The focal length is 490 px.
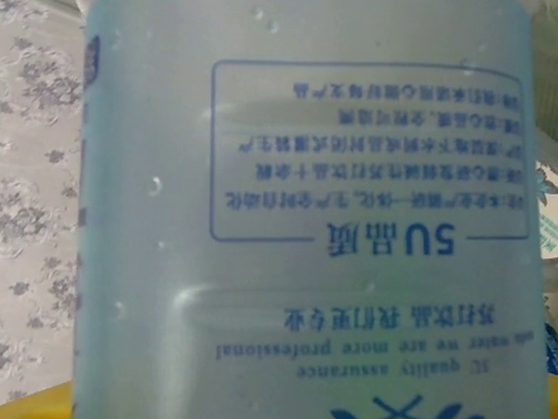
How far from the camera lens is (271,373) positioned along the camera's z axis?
5.3cm

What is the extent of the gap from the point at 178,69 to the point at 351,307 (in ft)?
0.111

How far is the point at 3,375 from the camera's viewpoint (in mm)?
427

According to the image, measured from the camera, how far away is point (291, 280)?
2.16 inches

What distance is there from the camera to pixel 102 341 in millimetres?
56

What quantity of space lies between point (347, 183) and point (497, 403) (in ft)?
0.100

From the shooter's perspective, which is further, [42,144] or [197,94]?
[42,144]

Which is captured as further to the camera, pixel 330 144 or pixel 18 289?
pixel 18 289

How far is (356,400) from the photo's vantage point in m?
0.054

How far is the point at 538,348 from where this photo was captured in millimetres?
58

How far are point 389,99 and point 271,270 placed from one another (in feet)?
0.080

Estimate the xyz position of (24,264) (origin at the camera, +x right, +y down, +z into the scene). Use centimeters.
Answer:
(-21.7, 4.6, 42.9)

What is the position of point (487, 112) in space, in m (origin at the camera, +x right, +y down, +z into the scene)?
(0.026, -0.012, 0.059)

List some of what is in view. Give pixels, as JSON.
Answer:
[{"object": "clear bottle", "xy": [310, 245]}]

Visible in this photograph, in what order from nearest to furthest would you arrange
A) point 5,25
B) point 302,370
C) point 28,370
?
point 302,370 < point 5,25 < point 28,370

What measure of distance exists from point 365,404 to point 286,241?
2.0cm

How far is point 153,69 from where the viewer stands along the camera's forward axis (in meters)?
0.058

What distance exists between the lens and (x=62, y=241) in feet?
1.446
